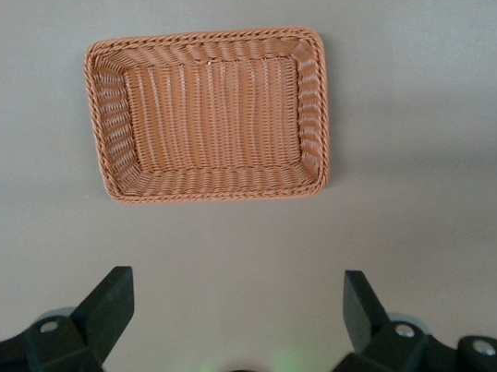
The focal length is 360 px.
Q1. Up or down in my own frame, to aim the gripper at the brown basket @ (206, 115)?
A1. Shift up.

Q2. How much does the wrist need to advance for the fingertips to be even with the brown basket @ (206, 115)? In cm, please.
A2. Around 42.5cm to go.

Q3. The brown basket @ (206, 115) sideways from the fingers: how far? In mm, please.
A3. Close to 80mm to the left.

